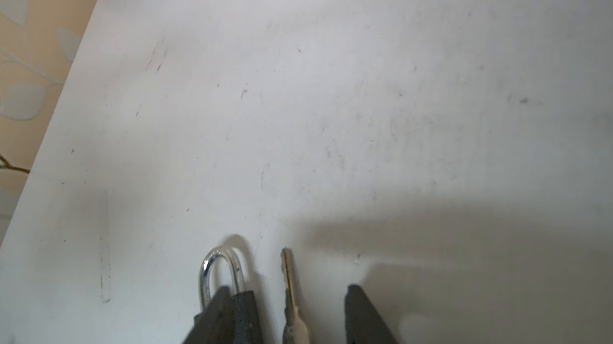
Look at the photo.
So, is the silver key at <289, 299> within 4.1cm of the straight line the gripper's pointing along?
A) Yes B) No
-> A
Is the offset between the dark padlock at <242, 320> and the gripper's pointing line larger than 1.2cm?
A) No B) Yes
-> B
